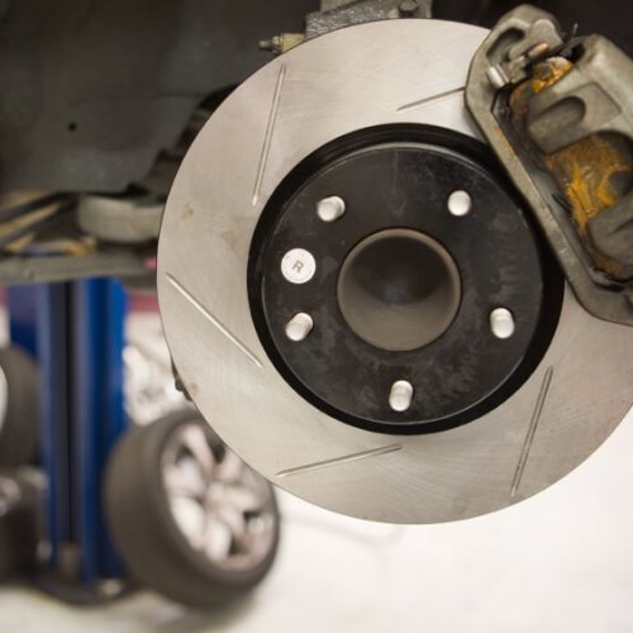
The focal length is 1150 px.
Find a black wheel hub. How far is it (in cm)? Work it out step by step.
Position in the image: (403, 280)
Edge pixels: (319, 151), (489, 409)
Apparent span = sqrt((489 - 319)^2 + (409 - 151)^2) = 309 px
True span: about 19.5 cm
Depth = focal length * true span / apparent span = 1150 * 19.5 / 309 = 72.6 cm
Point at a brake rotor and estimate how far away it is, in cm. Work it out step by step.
Position in the image: (379, 290)
Edge pixels: (250, 81), (512, 503)
Apparent span = sqrt((512 - 250)^2 + (503 - 81)^2) = 497 px
True span: about 31.6 cm
Depth = focal length * true span / apparent span = 1150 * 31.6 / 497 = 73.1 cm
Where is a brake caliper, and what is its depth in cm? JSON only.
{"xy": [595, 165], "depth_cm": 68.4}
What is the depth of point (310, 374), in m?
0.73
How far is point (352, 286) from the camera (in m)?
0.72
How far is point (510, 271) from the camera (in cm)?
71.1
